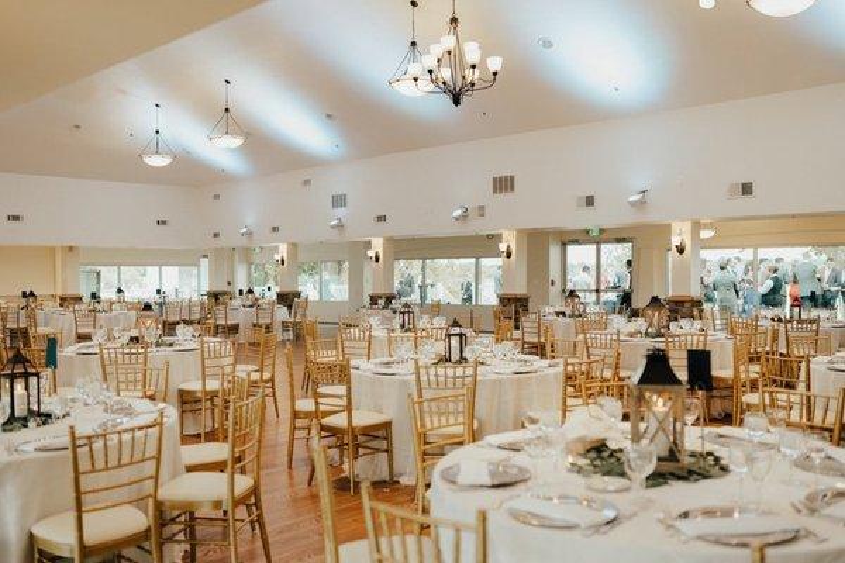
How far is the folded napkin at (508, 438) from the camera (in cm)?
328.5
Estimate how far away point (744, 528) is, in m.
2.16
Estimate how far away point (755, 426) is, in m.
3.03
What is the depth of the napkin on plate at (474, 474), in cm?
268.0
